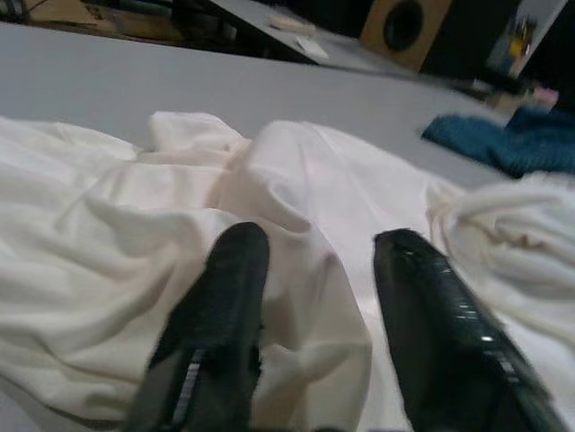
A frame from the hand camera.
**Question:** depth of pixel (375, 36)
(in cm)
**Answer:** 99.1 cm

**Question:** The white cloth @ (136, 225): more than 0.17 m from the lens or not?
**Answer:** no

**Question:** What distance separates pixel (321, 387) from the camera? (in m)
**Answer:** 0.098 m

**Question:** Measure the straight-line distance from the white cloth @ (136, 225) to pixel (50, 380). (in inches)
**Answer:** 2.1 in

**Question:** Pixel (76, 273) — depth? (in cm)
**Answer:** 12.4 cm

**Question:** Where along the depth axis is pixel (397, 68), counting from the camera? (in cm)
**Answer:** 78.4 cm

